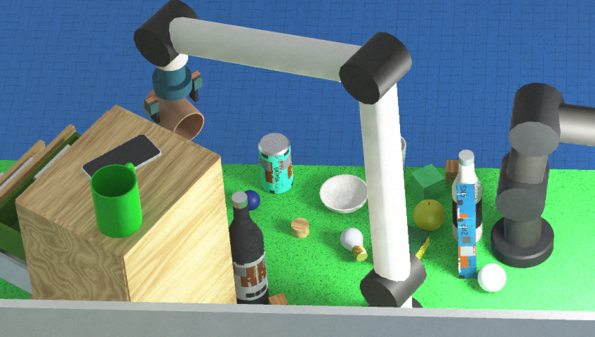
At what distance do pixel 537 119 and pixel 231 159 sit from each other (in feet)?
5.043

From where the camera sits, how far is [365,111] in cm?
490.4

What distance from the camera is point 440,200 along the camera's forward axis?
559.2cm

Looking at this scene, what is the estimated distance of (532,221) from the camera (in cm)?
539.2

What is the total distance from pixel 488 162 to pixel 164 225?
66.87 inches

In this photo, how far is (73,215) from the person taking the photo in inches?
195.28

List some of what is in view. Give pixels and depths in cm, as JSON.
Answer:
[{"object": "can", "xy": [276, 163], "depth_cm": 555.8}, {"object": "ball", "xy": [492, 277], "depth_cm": 537.3}]

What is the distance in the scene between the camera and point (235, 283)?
535.6 cm

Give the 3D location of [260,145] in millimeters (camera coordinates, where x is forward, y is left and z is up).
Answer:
(5559, 76, 47)

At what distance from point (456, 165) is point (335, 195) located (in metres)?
0.259

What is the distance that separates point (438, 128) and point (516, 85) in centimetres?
23.8

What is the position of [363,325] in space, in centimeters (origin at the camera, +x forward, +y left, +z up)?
(488.4, -11.8, -28.3)

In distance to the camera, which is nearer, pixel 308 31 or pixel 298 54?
pixel 298 54

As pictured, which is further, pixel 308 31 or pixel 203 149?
pixel 308 31

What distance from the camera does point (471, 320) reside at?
4.851 meters

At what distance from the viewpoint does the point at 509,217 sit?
17.585ft

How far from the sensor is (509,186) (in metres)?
5.306

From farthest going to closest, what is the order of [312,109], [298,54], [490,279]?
1. [312,109]
2. [490,279]
3. [298,54]
